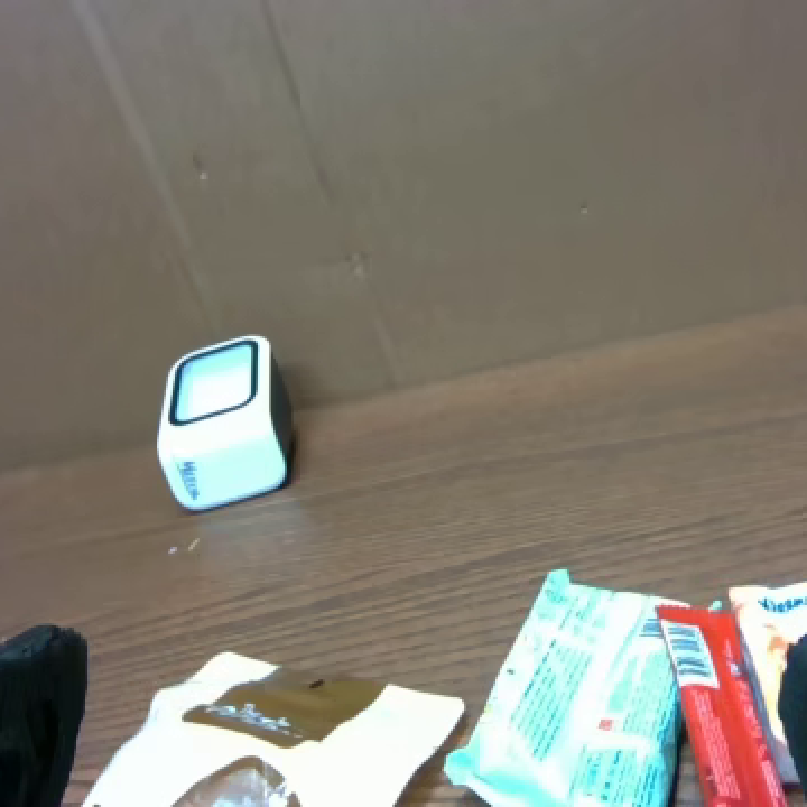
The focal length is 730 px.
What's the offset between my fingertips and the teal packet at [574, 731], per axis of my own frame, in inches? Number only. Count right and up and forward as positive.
(+2, -6, +5)

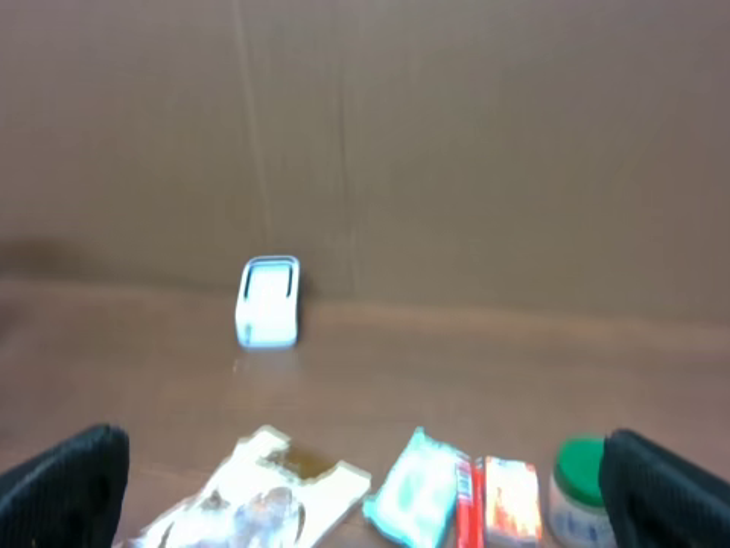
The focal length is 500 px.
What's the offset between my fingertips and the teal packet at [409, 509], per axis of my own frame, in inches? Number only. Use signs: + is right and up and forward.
(+2, -13, +10)

